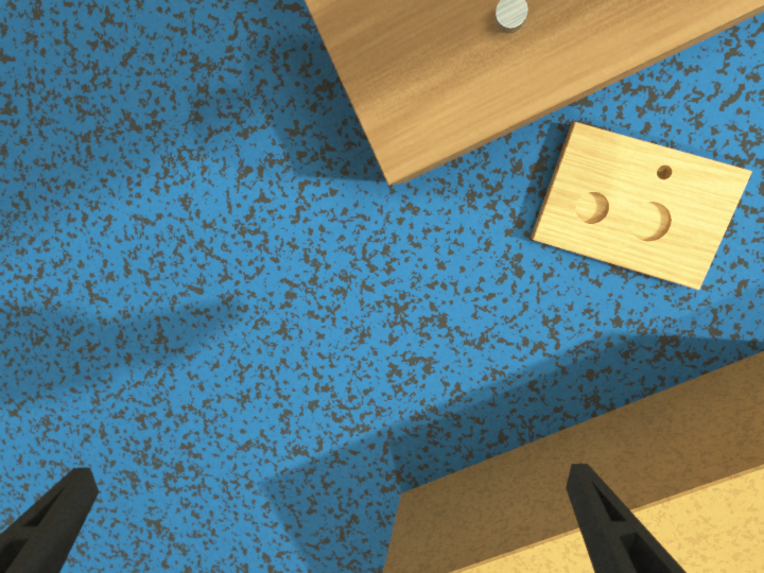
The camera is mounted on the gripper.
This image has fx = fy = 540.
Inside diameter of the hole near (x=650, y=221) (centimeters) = 1.6
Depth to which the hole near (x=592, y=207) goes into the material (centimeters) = 0.4
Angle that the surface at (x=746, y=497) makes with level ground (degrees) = 0
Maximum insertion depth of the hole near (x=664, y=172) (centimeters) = 0.7
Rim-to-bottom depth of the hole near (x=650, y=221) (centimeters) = 0.3
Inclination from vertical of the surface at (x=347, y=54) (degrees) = 90
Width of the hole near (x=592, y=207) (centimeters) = 1.3
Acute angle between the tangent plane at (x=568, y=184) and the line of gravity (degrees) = 90
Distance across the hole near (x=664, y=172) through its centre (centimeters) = 0.6
